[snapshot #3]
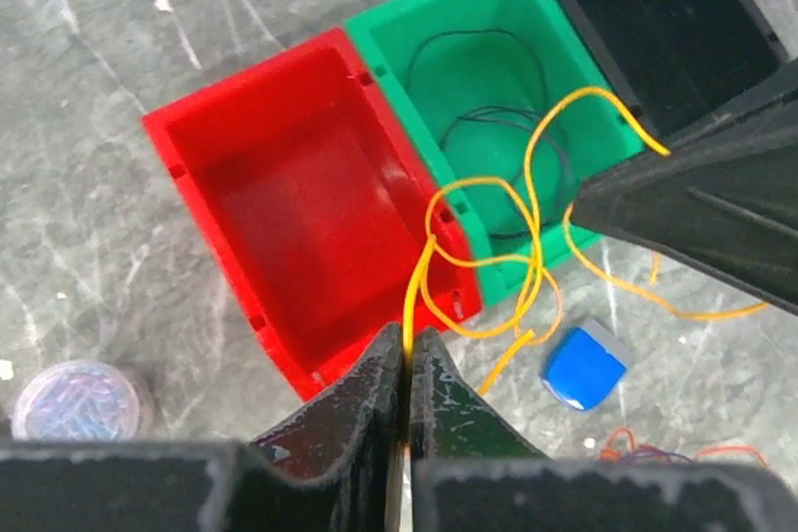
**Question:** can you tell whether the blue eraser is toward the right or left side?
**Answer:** right

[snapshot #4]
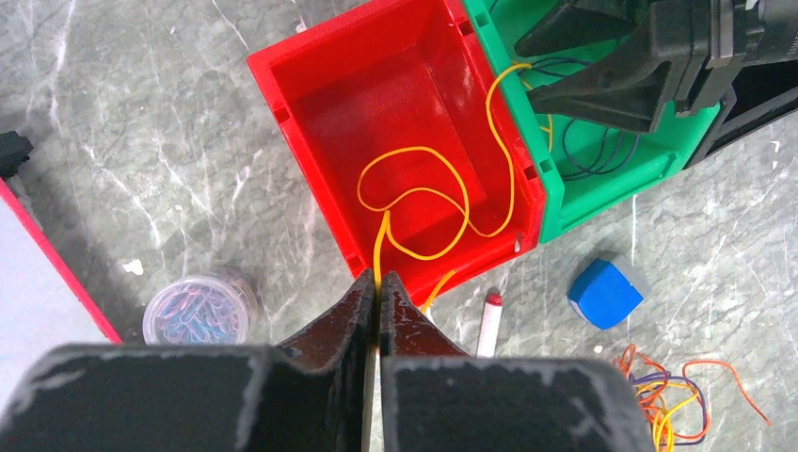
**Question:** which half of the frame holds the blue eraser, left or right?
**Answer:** right

